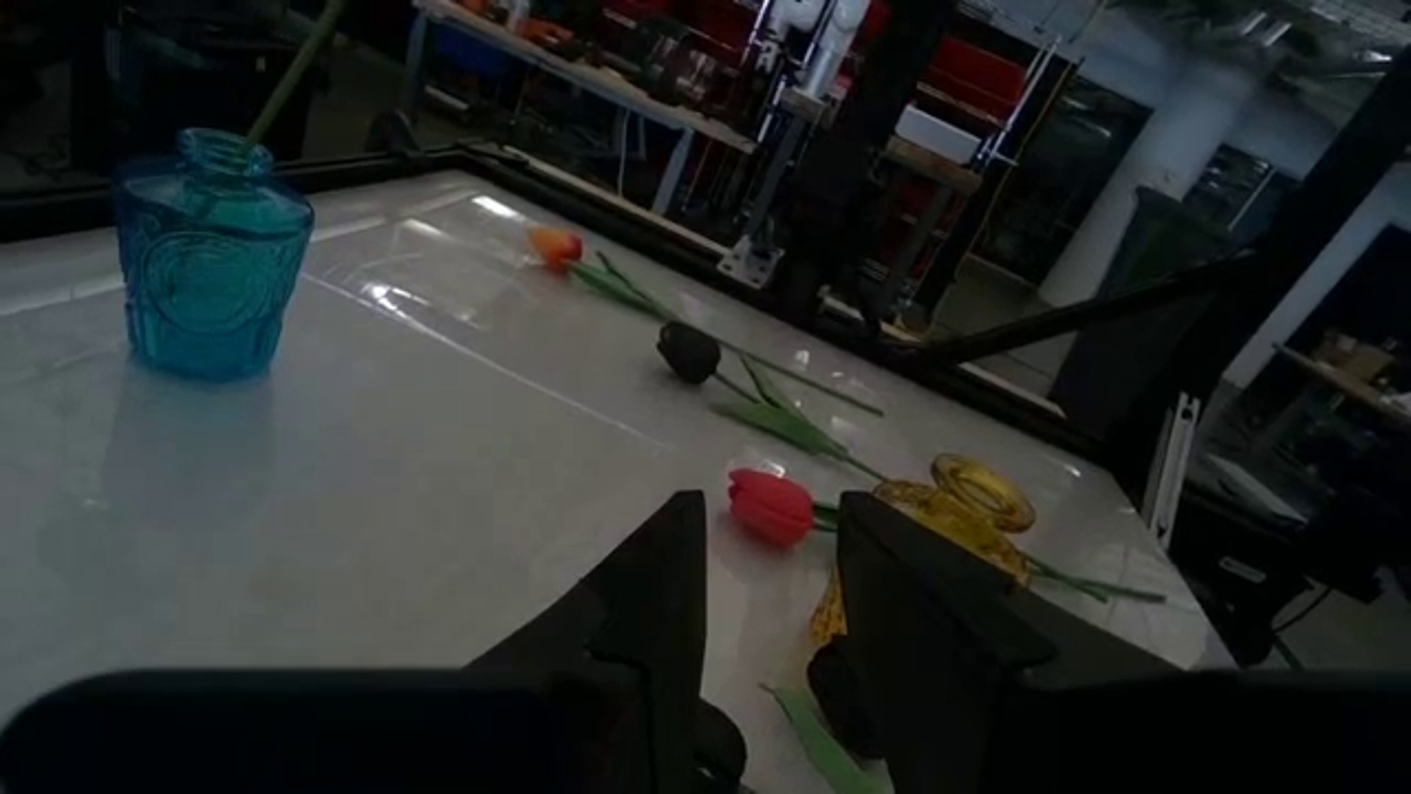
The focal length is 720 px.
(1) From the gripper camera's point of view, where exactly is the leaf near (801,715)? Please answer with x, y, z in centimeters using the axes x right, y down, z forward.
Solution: [3.6, 12.2, 27.9]
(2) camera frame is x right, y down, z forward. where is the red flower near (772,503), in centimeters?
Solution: [3.2, 5.1, 36.9]
